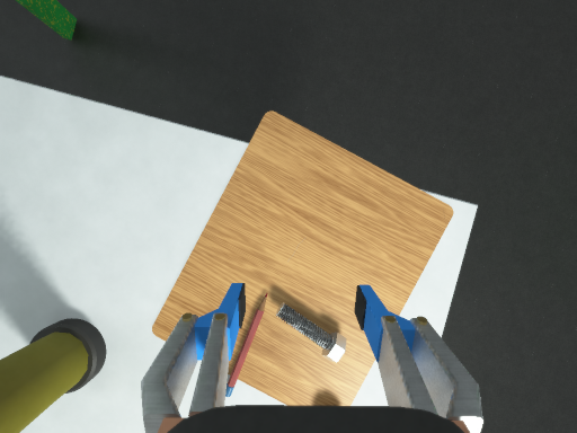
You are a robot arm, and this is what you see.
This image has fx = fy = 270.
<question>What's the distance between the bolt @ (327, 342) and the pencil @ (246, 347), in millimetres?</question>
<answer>Approx. 106 millimetres</answer>
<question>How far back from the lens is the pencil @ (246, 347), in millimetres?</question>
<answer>Approx. 347 millimetres</answer>
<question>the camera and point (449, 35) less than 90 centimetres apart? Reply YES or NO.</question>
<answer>NO</answer>
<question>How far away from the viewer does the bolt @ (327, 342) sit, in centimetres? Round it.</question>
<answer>Approx. 33 centimetres</answer>
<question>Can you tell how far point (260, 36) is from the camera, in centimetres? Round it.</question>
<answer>Approx. 116 centimetres</answer>
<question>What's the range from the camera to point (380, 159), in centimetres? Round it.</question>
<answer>Approx. 117 centimetres</answer>
